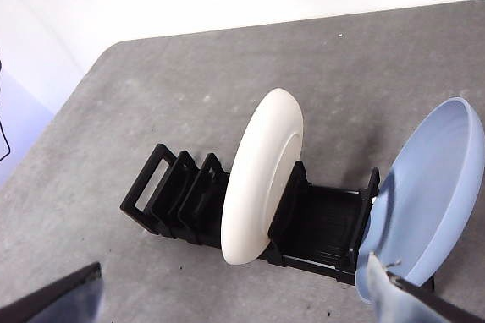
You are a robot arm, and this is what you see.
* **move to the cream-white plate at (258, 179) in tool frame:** Right: 17mm, then down: 33mm, then forward: 206mm
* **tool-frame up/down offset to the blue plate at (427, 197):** Down: 57mm
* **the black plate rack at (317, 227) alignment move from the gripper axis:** Right: 100mm, then down: 135mm
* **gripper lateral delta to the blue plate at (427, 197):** Right: 179mm
